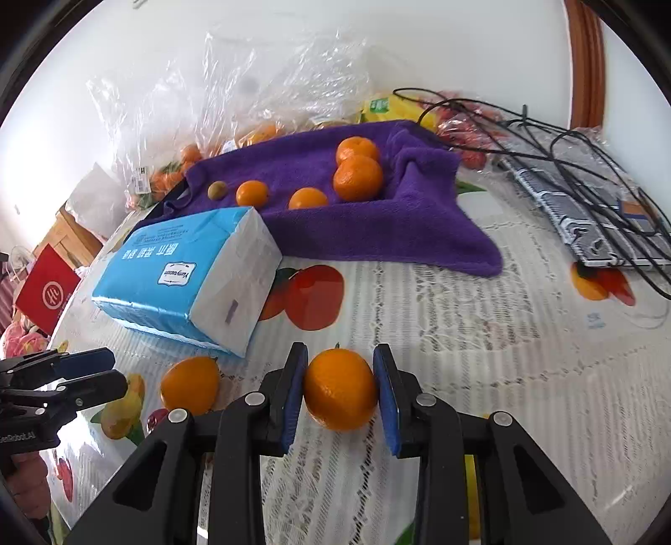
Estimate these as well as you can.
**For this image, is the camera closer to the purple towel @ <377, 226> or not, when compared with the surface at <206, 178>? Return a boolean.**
True

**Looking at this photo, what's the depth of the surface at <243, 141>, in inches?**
13.3 inches

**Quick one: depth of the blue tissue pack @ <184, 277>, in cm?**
12.0 centimeters

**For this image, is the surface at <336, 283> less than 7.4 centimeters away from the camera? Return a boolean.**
False

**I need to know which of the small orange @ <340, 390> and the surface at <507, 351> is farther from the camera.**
The surface at <507, 351>

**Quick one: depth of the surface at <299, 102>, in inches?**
12.3 inches

